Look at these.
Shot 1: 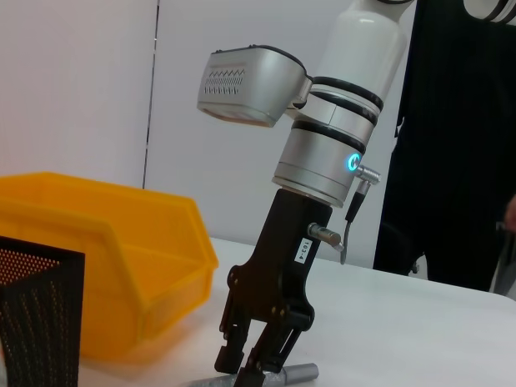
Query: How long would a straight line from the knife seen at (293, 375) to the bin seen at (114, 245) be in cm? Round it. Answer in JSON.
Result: {"result_cm": 17}
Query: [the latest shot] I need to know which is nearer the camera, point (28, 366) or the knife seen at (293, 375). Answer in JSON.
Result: {"result": "point (28, 366)"}
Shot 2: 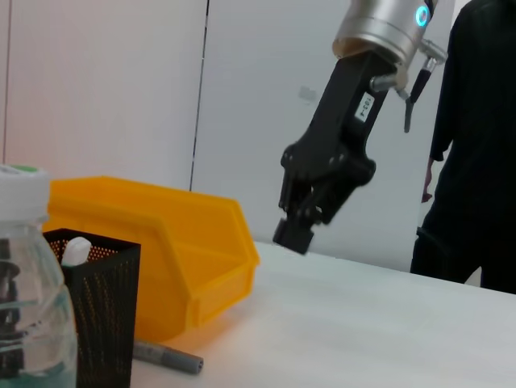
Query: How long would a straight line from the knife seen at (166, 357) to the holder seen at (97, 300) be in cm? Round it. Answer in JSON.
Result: {"result_cm": 11}
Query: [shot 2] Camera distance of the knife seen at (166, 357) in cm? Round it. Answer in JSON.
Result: {"result_cm": 40}
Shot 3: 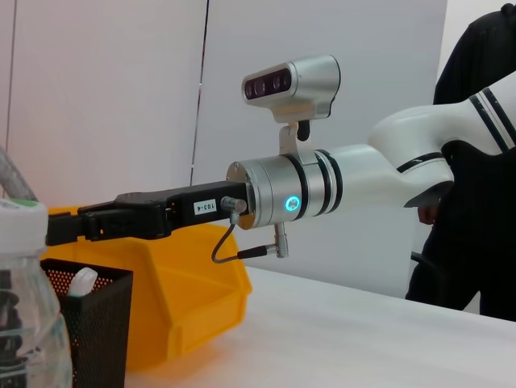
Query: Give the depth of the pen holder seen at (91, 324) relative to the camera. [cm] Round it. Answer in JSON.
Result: {"result_cm": 32}
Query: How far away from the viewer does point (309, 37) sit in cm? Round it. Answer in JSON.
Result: {"result_cm": 84}
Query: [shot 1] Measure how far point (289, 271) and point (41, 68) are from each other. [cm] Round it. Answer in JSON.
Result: {"result_cm": 44}
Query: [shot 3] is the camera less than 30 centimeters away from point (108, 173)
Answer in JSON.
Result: {"result": false}
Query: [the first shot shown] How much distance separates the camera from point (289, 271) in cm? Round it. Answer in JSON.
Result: {"result_cm": 33}
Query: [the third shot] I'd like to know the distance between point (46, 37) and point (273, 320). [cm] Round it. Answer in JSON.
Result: {"result_cm": 43}
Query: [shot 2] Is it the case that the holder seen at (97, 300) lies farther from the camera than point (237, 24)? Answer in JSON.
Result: {"result": false}
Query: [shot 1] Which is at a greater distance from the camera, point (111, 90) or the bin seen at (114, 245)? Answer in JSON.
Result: {"result": "point (111, 90)"}
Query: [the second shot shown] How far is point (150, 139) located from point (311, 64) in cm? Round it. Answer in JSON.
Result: {"result_cm": 29}
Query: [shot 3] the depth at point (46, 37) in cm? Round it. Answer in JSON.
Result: {"result_cm": 57}
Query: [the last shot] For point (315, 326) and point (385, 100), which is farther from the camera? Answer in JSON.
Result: {"result": "point (385, 100)"}
